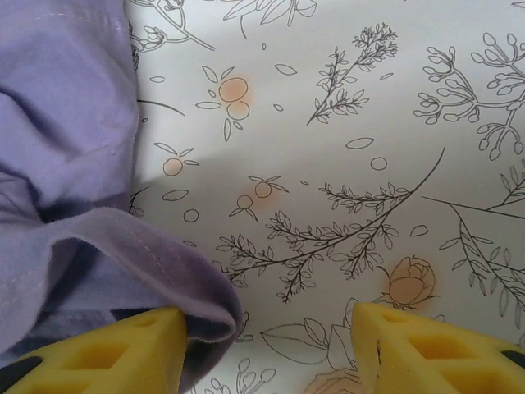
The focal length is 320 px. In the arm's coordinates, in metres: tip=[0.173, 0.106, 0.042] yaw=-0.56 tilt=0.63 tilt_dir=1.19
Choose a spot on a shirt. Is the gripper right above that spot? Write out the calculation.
Shirt: pixel (66, 123)
Where the gripper would land: (278, 302)
Error right in the picture ≈ -0.088 m
Error up in the picture ≈ 0.074 m
Picture right, in the arm's axes = (cos(yaw), sin(yaw)) = (cos(-0.56), sin(-0.56)) = (0.847, -0.531)
Picture up, in the arm's axes = (-sin(yaw), cos(yaw)) = (0.531, 0.847)
Move = error right × picture right + error up × picture up = -0.088 × (0.847, -0.531) + 0.074 × (0.531, 0.847) = (-0.035, 0.109) m
New position = tip + move = (0.173, 0.106) + (-0.035, 0.109) = (0.138, 0.215) m
Distance to move = √((-0.035)² + 0.109²) = 0.114 m
Lined up (within 0.02 m)? 0.114 ≥ 0.02, so no
